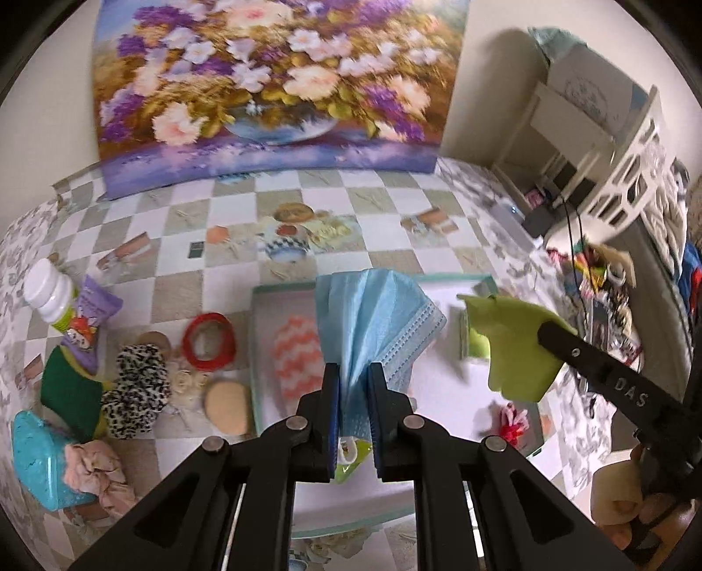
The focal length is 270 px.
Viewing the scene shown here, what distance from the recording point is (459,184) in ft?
1.514

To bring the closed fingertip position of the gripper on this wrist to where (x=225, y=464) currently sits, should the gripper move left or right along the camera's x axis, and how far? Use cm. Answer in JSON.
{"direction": "left", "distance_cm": 3.4}

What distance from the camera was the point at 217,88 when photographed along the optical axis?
24.9 cm

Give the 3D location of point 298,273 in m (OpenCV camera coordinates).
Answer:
(-0.057, -0.031, 0.296)

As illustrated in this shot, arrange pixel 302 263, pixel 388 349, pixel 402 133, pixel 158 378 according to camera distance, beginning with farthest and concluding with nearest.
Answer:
pixel 402 133
pixel 302 263
pixel 158 378
pixel 388 349

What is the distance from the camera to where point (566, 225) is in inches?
15.08

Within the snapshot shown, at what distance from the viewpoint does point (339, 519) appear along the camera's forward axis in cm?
18.3

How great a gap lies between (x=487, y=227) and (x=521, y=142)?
14.43 inches

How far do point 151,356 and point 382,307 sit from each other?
0.694 ft

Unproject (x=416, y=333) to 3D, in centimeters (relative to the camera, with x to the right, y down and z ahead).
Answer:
(3.3, 1.6, 13.0)

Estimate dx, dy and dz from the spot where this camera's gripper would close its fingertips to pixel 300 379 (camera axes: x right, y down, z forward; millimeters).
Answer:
(-39, 27, 75)

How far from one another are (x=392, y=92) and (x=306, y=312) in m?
0.357

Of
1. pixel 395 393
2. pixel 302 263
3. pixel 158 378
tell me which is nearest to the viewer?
pixel 395 393

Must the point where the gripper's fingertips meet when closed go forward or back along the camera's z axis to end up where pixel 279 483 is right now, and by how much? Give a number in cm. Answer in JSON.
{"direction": "back", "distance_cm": 7.6}

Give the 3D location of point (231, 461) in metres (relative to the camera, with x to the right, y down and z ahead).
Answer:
(-0.035, 0.047, 0.063)

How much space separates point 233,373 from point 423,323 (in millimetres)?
187

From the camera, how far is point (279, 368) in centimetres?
21.2

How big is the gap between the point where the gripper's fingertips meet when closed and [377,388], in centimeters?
3.4

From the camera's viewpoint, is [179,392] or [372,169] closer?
[179,392]

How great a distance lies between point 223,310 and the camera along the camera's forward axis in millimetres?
259

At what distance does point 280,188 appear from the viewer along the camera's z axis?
1.172 ft

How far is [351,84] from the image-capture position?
11.87 inches

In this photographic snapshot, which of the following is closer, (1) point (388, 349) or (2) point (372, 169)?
(1) point (388, 349)

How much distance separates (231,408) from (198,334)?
86 millimetres

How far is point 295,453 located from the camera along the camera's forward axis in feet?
0.230

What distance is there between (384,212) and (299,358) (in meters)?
0.252

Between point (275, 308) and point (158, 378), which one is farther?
point (275, 308)
